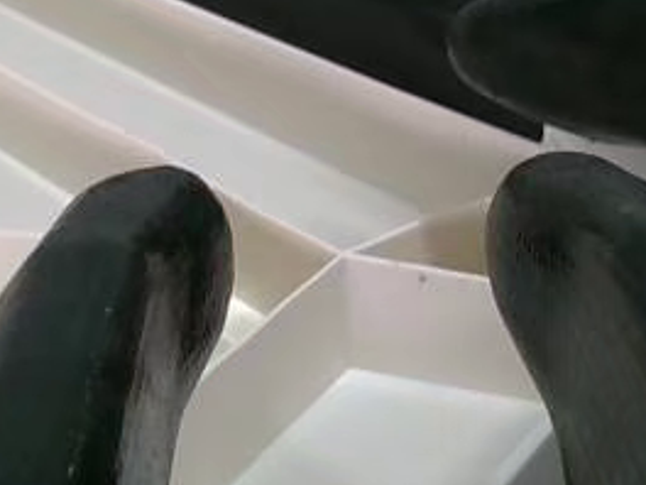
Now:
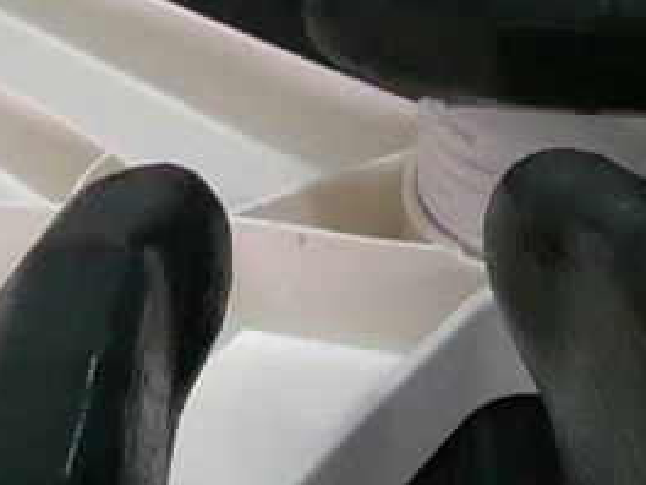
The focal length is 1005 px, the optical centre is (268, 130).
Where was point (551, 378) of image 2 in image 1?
on the gripper
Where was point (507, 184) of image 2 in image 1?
on the gripper
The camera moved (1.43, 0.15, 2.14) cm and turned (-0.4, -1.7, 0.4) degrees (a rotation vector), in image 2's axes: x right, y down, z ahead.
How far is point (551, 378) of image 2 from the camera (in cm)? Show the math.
Match in image 1: it moves with the camera, so can't triangulate
Estimated depth ≈ 8.8 cm
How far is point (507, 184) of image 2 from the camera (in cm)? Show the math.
Match in image 1: it moves with the camera, so can't triangulate
Estimated depth ≈ 9.8 cm
